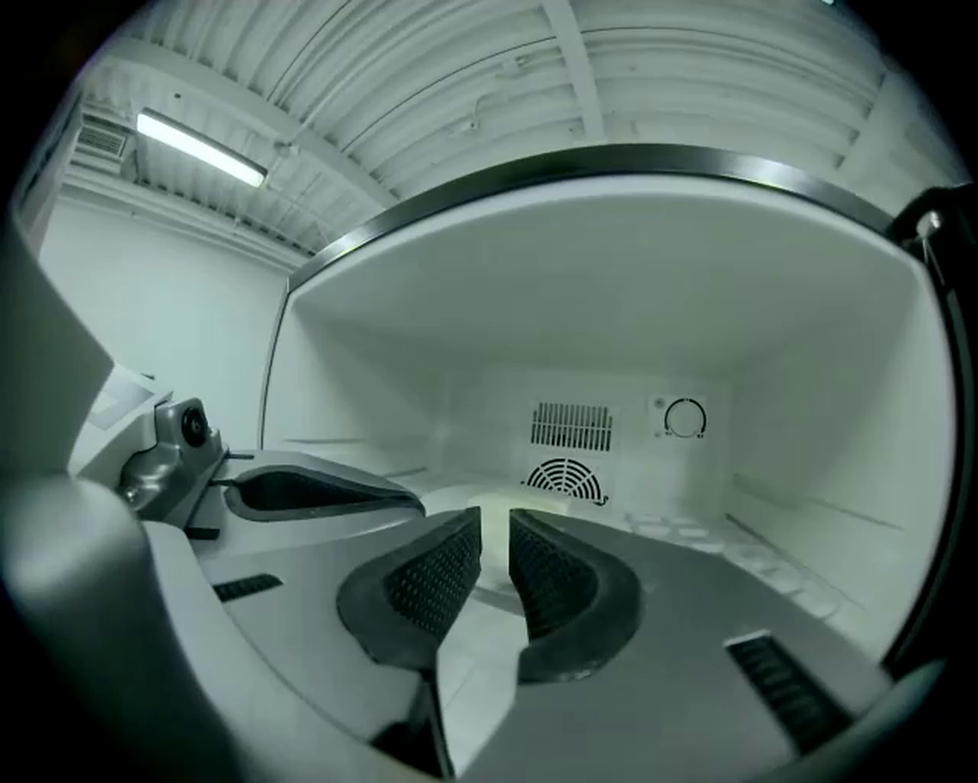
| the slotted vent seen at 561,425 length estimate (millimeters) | 93 |
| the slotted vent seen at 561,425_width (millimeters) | 50 |
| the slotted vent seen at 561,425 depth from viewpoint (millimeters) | 262 |
